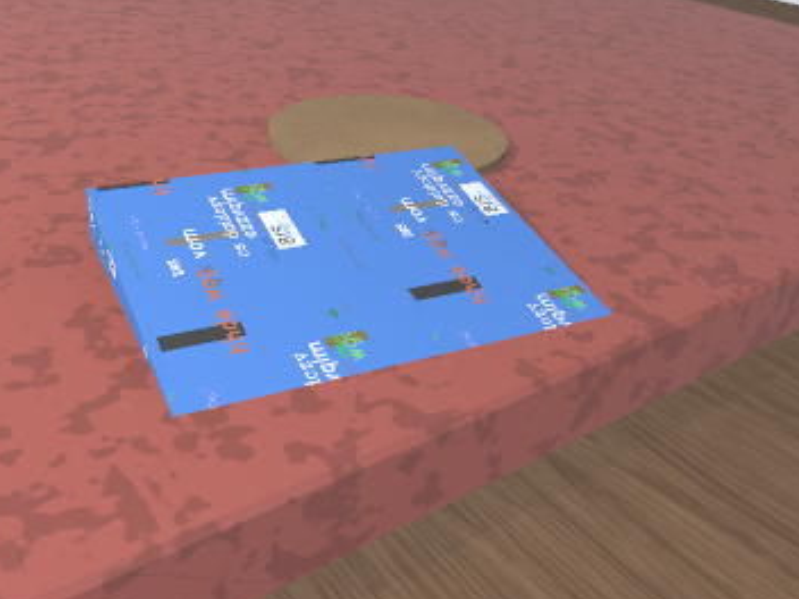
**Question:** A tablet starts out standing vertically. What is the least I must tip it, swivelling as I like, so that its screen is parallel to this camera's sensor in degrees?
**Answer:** Roughly 30 degrees

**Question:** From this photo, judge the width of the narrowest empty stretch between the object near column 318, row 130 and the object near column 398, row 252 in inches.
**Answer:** Roughly 0.2 inches

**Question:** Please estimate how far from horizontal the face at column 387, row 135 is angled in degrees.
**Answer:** Roughly 0 degrees

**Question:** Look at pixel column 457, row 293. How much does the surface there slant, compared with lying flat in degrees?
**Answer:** Roughly 10 degrees

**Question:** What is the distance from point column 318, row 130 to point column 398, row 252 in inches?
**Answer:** Roughly 4.9 inches

